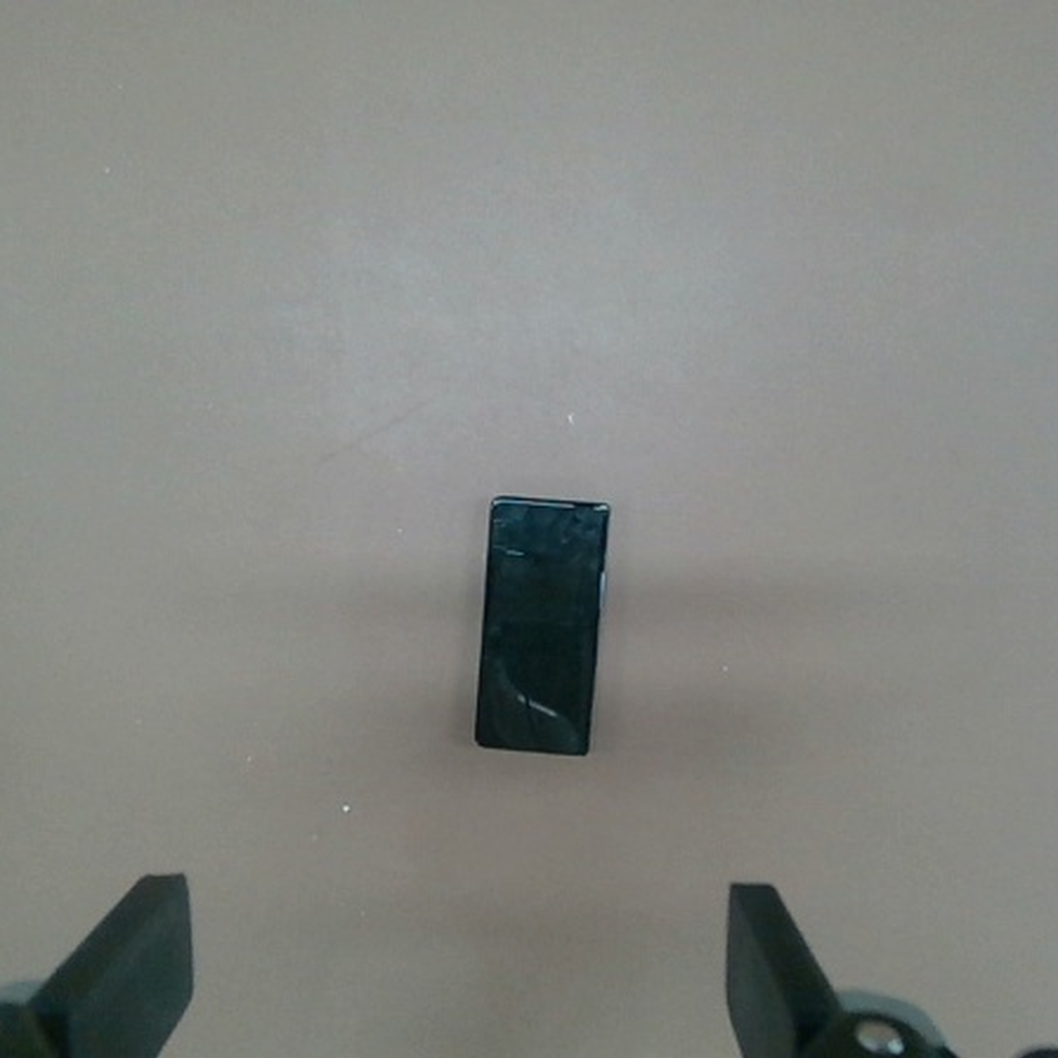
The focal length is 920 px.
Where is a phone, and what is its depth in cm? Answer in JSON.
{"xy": [546, 556], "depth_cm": 55.1}
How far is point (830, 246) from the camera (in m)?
0.53
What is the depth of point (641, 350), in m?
0.54
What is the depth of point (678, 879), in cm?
58.9
